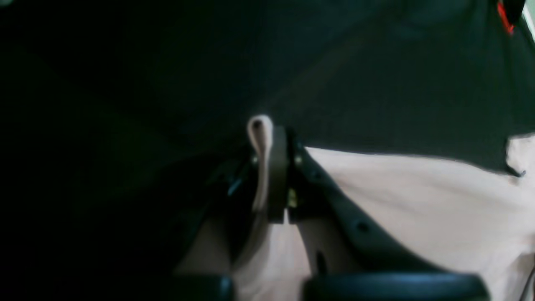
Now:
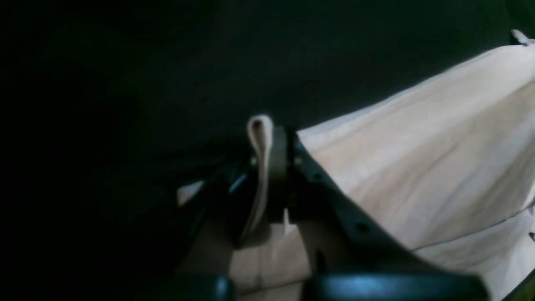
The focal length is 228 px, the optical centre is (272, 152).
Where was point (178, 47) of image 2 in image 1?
[208, 146]
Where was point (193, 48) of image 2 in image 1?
[223, 150]
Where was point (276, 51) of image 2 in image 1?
hidden
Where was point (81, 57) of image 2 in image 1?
[101, 148]
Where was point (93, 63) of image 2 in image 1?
[113, 155]
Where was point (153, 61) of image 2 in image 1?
[178, 160]
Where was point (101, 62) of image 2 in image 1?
[122, 155]
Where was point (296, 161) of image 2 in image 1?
on the gripper
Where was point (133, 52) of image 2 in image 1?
[159, 148]
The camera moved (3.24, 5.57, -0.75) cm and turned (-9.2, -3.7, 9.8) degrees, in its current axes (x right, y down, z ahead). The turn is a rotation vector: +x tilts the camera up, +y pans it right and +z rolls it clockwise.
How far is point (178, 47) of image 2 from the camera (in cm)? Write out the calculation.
Same point in image 1: (208, 146)
Lens distortion: small
Without the rotation = (208, 146) rotated by (9.2, 3.7, -9.8) degrees = (220, 119)
Parallax in y = 119 − 47 = 72 px
Pixels from centre = 119 − 152 = -33 px
Depth = (focal length × move down − pixels from centre × move ahead) ÷ parallax = (228 × 5.57 − (-33) × (-0.75)) ÷ 72 = (1269.96 − 24.75) ÷ 72 = 1245.21 ÷ 72 = 17.3 cm
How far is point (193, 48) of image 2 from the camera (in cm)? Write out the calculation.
Same point in image 1: (223, 150)
Lens distortion: small
Without the rotation = (223, 150) rotated by (9.2, 3.7, -9.8) degrees = (235, 121)
Parallax in y = 121 − 48 = 73 px
Pixels from centre = 121 − 152 = -31 px
Depth = (focal length × move down − pixels from centre × move ahead) ÷ parallax = (228 × 5.57 − (-31) × (-0.75)) ÷ 73 = (1269.96 − 23.25) ÷ 73 = 1246.71 ÷ 73 = 17.1 cm
